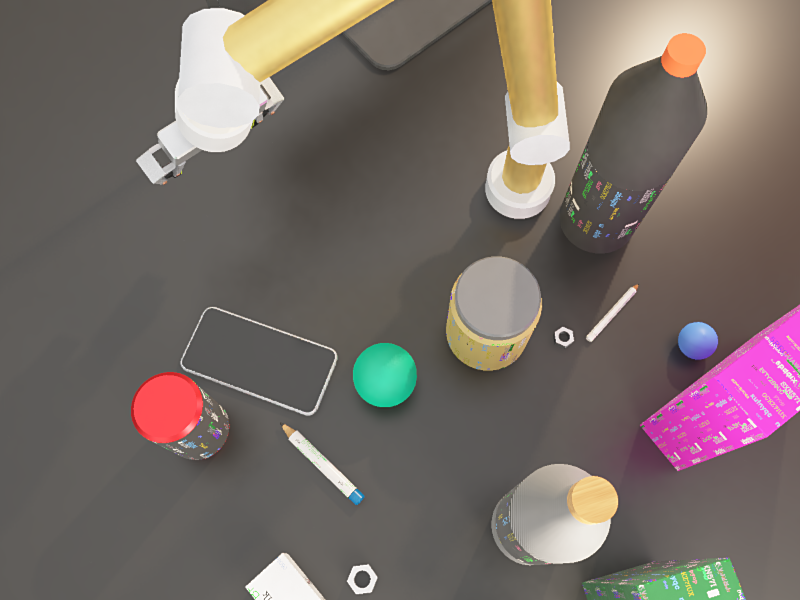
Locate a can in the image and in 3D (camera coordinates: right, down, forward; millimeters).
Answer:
(179, 416), at (-201, 106, 714)

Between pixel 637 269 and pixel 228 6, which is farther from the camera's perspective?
pixel 637 269

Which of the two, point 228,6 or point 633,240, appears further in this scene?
point 633,240

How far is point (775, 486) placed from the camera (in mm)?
806

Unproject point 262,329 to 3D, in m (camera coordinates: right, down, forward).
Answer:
(-0.151, 0.032, 0.860)

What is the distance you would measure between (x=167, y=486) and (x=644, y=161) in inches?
22.43

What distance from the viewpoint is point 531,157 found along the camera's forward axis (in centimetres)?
78.5

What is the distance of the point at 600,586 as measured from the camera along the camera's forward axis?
70.3cm

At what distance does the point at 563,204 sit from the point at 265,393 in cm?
39.1

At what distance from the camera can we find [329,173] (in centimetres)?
93.2

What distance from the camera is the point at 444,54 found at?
0.985 m

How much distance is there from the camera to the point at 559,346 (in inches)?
33.72

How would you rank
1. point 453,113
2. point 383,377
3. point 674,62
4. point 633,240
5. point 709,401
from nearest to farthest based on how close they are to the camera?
1. point 674,62
2. point 709,401
3. point 383,377
4. point 633,240
5. point 453,113

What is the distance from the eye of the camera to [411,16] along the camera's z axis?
3.257ft

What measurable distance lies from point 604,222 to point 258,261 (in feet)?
1.263

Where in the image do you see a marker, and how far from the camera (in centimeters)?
(323,465), 80.6 centimeters

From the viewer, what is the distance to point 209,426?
75.4cm

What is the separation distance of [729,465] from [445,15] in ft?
2.066

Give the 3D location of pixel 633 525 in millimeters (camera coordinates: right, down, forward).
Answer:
(237, 229, 795)
